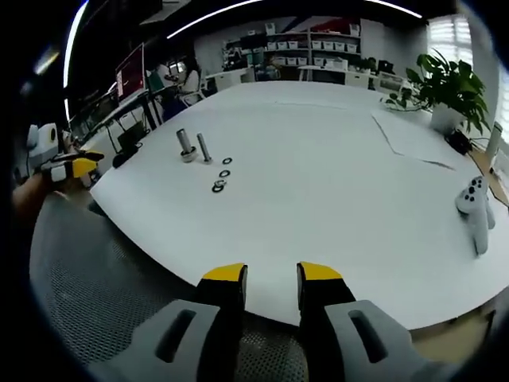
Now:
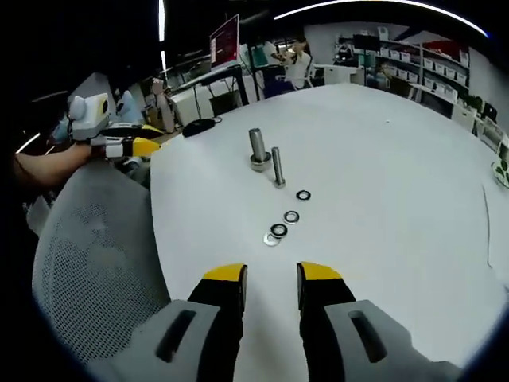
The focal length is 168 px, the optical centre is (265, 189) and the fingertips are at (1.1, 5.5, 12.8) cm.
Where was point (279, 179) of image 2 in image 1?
[207, 157]
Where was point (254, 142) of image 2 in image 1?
[182, 139]
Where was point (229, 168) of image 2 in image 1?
[166, 168]
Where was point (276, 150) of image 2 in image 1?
[200, 136]
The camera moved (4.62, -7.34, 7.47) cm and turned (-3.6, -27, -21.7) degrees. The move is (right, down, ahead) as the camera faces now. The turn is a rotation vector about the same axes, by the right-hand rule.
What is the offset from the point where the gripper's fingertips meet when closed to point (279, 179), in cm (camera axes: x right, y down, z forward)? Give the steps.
Match in image 1: (207, 157)
Lens distortion: too large to triangulate
Depth ≈ 22.7 cm
Right of the camera = (x − centre x) × depth / focal length = (279 − 265) × 22.7 / 168 = 1.9 cm
Down from the camera = (y − centre y) × depth / focal length = (179 − 189) × 22.7 / 168 = -1.4 cm
Offset = (right, down, depth) − fingertips = (1.9, -1.4, 22.7) − (1.1, 5.5, 12.8) = (0.8, -6.9, 9.9) cm
Would the fingertips close on that exact spot? no
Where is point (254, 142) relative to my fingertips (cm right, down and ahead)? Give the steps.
Match in image 1: (182, 139)
Lens distortion: too large to triangulate
Depth ≈ 24.0 cm
Right of the camera ≈ -1.6 cm
Down from the camera ≈ -6.9 cm
Offset = (right, down, depth) − fingertips = (-1.6, -6.9, 24.0) − (1.1, 5.5, 12.8) = (-2.7, -12.4, 11.2) cm
Would the fingertips close on that exact spot? no
